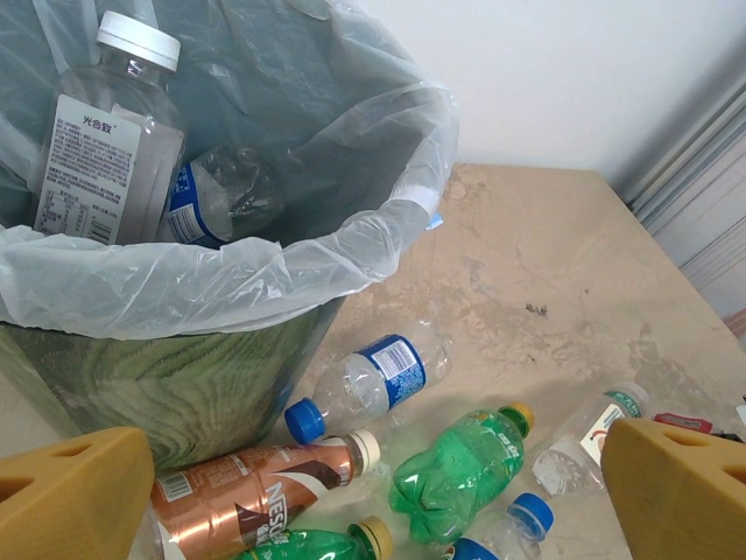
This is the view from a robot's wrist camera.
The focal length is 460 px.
Give the fingertip-relative position of the white cap @ (120, 32), gripper frame. Answer in cm. left 13.2; up 8.4; forward 19.8
Gripper-frame vertical error to the white label @ (94, 142)? Answer in cm. up 3.0
What lateral offset do the fingertips have to make up to be aligned with the white label @ (94, 142)? Answer in cm. left 15.3
Distance from the jaw tips to the white label @ (94, 142) along the approach axis? Answer in cm. Leave out the unit. 18.5
